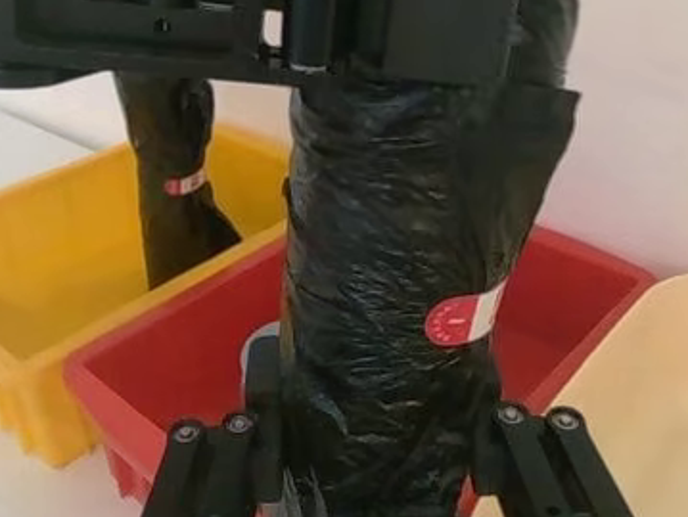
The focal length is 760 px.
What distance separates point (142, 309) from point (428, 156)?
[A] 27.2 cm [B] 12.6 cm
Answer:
[A] 27.2 cm
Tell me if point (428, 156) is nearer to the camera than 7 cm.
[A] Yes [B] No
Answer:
[B] No
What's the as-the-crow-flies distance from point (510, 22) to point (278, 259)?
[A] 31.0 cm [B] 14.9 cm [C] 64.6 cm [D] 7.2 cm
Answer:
[A] 31.0 cm
